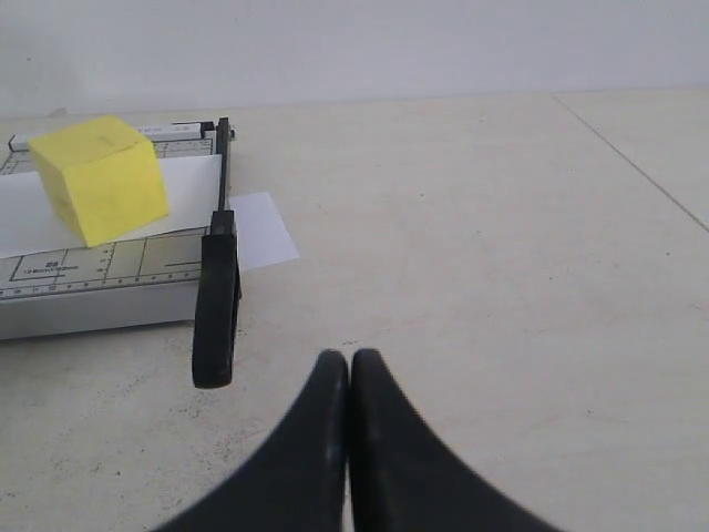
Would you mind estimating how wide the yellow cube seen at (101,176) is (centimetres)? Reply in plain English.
About 8.3 cm across.
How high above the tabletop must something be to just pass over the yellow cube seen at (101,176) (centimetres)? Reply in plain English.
Its top is 10.0 cm up.
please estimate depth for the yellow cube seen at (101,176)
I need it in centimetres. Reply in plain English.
35.9 cm or so.
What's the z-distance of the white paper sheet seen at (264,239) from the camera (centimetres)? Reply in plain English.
Approximately 45.0 cm.
